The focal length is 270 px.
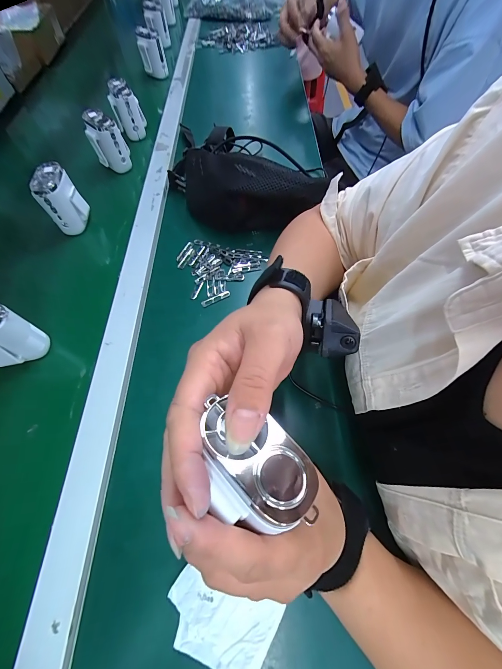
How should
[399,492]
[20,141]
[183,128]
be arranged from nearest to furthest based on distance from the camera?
[399,492], [183,128], [20,141]

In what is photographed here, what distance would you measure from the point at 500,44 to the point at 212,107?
0.678 m

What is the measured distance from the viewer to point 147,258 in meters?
0.429

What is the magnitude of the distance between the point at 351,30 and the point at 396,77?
142mm

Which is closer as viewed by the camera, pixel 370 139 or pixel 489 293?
pixel 489 293

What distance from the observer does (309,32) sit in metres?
0.584

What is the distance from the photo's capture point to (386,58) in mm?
605

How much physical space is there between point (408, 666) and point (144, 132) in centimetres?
84.1

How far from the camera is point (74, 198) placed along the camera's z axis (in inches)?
16.83

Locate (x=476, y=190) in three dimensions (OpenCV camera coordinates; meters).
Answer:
(0.150, -0.096, 0.179)

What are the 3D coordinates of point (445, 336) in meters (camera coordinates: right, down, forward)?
(0.132, 0.002, 0.183)

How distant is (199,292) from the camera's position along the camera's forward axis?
0.394 meters

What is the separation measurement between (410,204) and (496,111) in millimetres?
67

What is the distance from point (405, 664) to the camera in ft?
0.579

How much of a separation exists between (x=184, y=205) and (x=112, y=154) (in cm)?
18.2

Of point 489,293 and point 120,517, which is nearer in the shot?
point 489,293

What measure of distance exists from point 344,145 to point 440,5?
11.77 inches

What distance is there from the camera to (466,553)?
0.479 ft

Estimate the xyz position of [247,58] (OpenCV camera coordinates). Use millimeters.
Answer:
(-10, -789, 771)

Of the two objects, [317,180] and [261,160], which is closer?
[317,180]

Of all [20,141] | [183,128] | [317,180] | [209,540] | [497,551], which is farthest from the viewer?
[20,141]

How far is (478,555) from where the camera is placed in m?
0.141

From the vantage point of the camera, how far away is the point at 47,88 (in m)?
0.827
